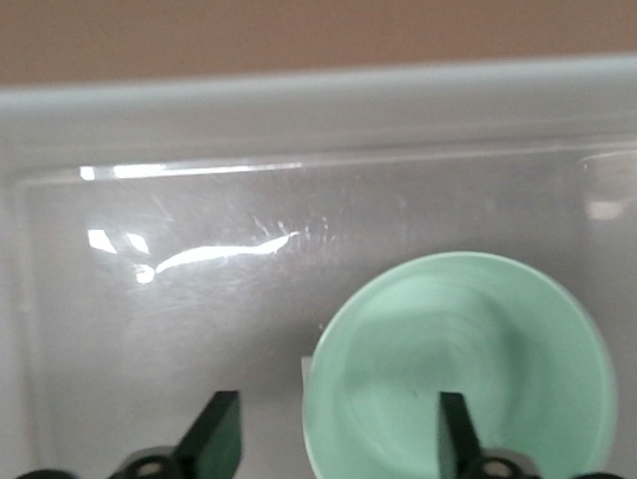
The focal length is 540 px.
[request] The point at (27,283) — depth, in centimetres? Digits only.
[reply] 24.3
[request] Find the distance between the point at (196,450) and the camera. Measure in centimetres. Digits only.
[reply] 12.8
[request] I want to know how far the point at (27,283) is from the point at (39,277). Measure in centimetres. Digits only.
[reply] 0.5
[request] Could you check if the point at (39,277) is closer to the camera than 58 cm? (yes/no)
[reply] yes
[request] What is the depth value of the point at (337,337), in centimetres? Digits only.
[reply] 23.1
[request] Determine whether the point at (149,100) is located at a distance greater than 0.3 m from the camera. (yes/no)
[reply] no
